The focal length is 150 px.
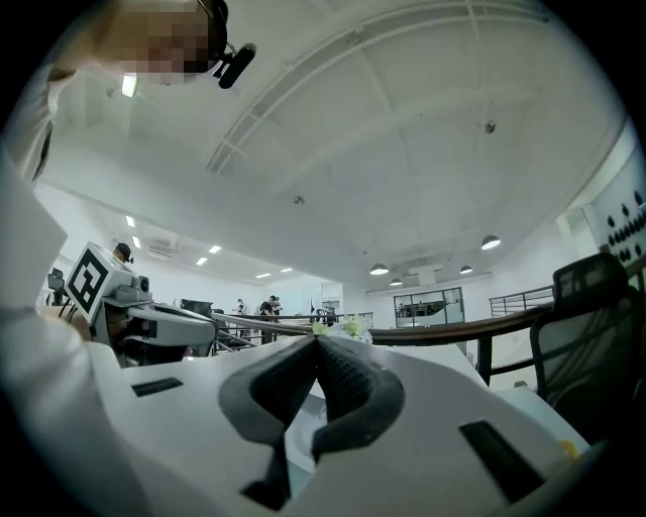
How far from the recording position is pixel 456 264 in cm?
497.1

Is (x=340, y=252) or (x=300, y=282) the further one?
(x=300, y=282)

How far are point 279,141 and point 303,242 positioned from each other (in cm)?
224.3

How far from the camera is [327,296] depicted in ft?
18.384

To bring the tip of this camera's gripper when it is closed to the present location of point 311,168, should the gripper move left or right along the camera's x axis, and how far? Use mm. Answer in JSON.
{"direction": "left", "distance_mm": 183}

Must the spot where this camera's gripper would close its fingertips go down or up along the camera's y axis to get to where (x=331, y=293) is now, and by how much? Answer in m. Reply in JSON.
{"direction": "down", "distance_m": 1.257}

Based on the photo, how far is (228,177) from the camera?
7.496ft

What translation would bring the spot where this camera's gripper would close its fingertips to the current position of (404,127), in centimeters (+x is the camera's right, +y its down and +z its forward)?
(125.6, -203.9, 162.3)

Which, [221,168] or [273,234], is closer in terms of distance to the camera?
[221,168]

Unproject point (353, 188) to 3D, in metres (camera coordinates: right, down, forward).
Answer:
(0.655, -1.446, 2.957)

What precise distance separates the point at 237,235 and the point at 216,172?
1184mm

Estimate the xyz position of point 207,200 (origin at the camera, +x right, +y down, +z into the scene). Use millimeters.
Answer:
(-1894, -956, 2086)

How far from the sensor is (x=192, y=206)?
191.0 cm

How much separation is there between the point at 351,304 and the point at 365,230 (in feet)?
9.459

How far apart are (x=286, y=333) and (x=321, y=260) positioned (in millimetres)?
3333

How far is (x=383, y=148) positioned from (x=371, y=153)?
20.6 cm

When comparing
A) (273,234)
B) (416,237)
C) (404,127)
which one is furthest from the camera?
(416,237)

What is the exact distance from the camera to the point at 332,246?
454.6 centimetres

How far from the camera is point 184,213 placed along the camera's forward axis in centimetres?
182.2

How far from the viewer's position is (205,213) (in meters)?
2.090

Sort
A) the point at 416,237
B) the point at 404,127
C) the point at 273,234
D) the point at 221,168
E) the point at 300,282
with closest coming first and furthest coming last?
the point at 404,127 → the point at 221,168 → the point at 273,234 → the point at 416,237 → the point at 300,282

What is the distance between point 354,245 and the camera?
194.65 inches

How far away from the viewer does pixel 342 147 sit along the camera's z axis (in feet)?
7.059

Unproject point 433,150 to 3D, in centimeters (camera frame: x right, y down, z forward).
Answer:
(193.1, -186.1, 196.8)

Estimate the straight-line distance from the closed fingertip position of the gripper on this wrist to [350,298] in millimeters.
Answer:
5791

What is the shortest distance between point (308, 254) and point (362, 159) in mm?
2476

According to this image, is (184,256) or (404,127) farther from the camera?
(184,256)
